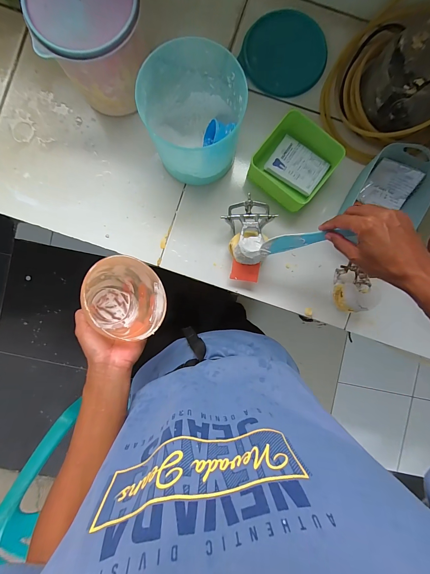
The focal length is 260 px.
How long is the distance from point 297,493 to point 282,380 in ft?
0.571

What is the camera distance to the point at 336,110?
1.722 ft

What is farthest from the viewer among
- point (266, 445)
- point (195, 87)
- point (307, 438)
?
point (195, 87)

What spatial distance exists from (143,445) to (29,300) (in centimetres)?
142.8

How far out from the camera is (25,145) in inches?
20.73

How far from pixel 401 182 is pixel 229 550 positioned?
0.601 metres

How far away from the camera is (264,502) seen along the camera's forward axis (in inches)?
7.30

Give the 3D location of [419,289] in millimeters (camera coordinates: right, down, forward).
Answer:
(238, 3, 304)

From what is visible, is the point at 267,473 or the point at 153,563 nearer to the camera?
the point at 153,563

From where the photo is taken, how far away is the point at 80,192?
1.758 feet

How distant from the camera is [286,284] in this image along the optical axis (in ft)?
1.755

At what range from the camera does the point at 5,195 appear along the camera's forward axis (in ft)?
1.715

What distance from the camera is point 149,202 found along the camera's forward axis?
20.87 inches

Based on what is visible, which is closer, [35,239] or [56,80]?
[56,80]

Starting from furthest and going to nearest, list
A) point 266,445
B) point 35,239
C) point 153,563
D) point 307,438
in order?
point 35,239 > point 307,438 > point 266,445 > point 153,563

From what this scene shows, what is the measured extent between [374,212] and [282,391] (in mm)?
259

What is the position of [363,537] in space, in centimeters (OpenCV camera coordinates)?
(9.5, 16.0, 16.7)

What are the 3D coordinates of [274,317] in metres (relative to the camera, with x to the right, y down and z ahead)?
(0.313, 0.159, 1.380)

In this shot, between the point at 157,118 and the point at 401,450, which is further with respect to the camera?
the point at 401,450

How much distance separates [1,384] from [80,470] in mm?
1496

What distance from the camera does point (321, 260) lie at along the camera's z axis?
20.89 inches

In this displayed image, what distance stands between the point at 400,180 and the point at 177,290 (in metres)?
0.893

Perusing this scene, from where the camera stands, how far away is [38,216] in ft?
1.734
